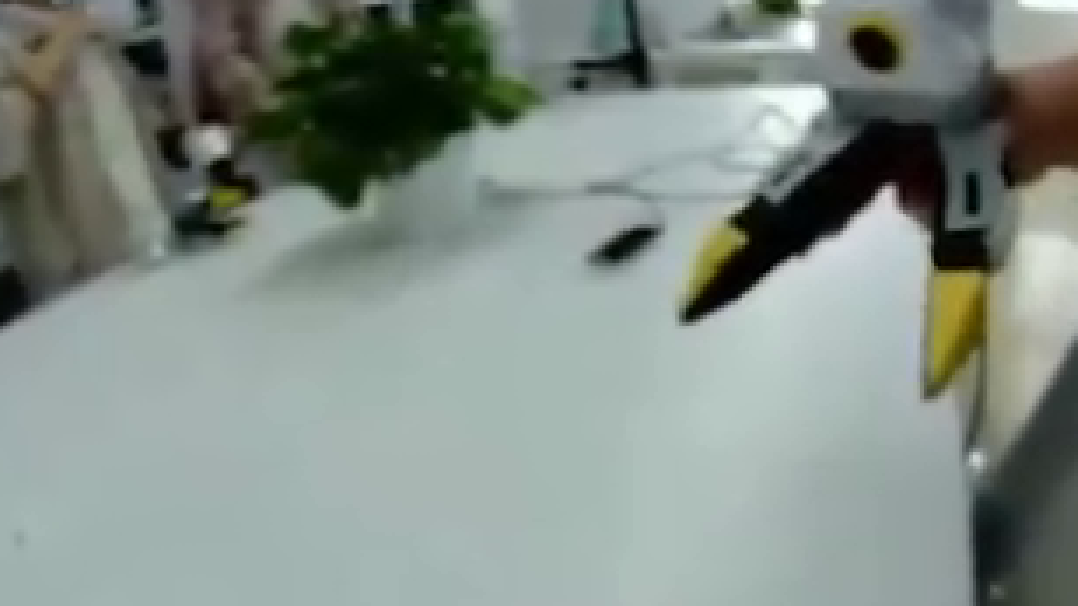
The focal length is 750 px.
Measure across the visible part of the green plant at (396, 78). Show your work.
Actual size ~ 30.3 cm
Edges: (270, 146), (486, 30)
Size in the image = sqrt((486 - 270)**2 + (146 - 30)**2) = 245 px
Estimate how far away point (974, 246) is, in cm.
25.6
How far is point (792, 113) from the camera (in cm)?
136.4
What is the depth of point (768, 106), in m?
1.472
